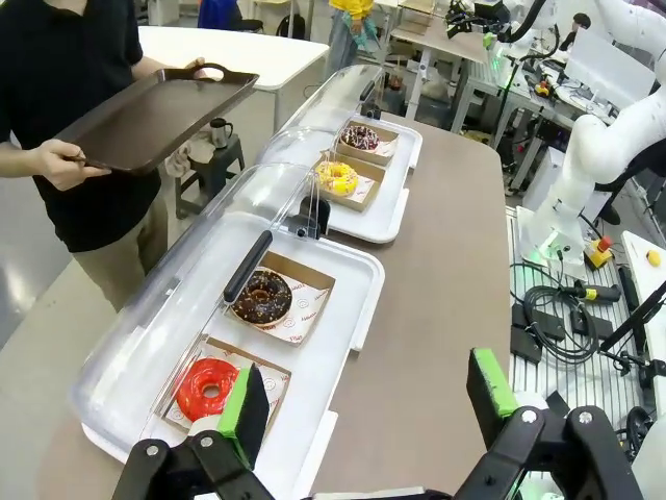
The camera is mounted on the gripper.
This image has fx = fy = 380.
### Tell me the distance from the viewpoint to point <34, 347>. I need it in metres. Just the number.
1.241

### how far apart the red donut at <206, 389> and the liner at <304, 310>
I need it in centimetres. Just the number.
18.9

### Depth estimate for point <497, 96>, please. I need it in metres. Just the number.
2.119

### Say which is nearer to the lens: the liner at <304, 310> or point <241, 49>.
liner at <304, 310>

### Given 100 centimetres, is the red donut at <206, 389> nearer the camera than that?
Yep.

